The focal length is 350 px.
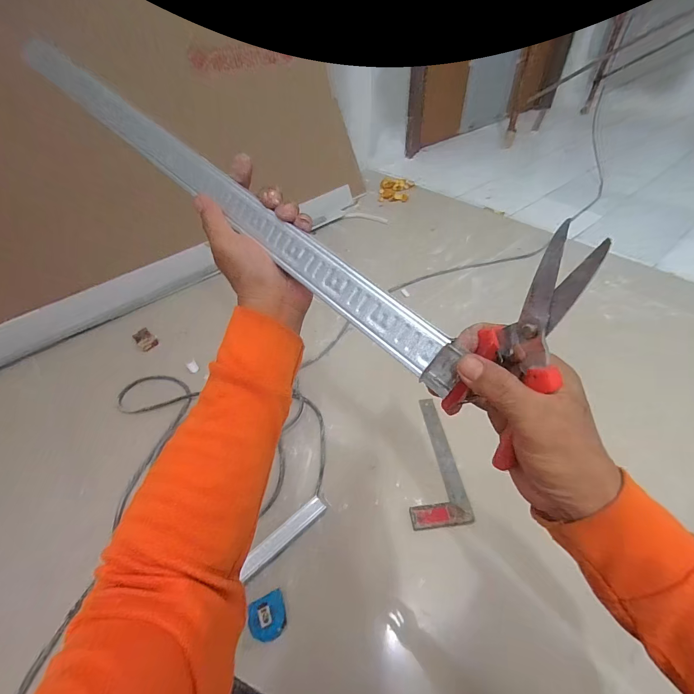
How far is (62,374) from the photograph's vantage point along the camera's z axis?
3.425ft

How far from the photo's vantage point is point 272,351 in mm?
294

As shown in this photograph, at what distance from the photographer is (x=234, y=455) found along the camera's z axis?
274 mm

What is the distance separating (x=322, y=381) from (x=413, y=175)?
1448 mm

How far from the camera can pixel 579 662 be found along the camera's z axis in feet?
1.628

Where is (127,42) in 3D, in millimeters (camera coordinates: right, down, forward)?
(-610, -847, 971)

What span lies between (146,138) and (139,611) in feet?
1.275

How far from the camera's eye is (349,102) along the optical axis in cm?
168.2

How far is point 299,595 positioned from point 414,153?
7.318 ft

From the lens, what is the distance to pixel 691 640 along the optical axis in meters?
0.192

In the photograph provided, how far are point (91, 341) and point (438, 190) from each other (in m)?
1.628

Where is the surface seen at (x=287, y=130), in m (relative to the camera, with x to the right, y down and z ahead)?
(-0.237, -0.861, 1.392)

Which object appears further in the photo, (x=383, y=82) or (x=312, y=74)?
(x=383, y=82)

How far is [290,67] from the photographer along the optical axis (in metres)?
1.284

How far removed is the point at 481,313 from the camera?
1144 millimetres

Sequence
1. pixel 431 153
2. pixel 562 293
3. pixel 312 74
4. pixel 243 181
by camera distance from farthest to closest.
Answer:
pixel 431 153 → pixel 312 74 → pixel 243 181 → pixel 562 293

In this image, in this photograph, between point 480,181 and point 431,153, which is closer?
point 480,181

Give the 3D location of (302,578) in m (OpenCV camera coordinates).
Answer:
(-0.079, 0.414, 0.625)

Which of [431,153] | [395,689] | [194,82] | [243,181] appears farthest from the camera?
[431,153]

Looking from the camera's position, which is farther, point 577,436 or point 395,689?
point 395,689

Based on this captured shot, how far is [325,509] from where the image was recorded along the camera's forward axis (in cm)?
69.1

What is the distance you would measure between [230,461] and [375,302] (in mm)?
167

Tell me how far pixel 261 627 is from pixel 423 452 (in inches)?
17.19
